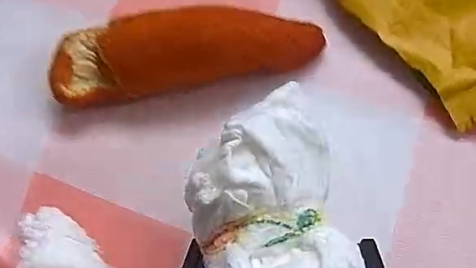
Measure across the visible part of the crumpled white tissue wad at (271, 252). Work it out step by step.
Real size ≈ 3.2 cm
Edges: (204, 259), (356, 244)
Size in pixels = √((356 − 204)² + (259 − 244)²) = 153 px
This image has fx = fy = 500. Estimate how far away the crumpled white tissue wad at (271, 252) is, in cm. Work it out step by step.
Distance from the camera = focal length × real size ÷ size in pixels = 500 × 3.2 ÷ 153 = 10.5 cm
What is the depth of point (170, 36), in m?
0.14
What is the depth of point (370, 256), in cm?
11.0
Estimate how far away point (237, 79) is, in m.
0.16
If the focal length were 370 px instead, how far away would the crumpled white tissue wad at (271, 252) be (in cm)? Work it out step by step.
Distance from the camera = focal length × real size ÷ size in pixels = 370 × 3.2 ÷ 153 = 7.7 cm
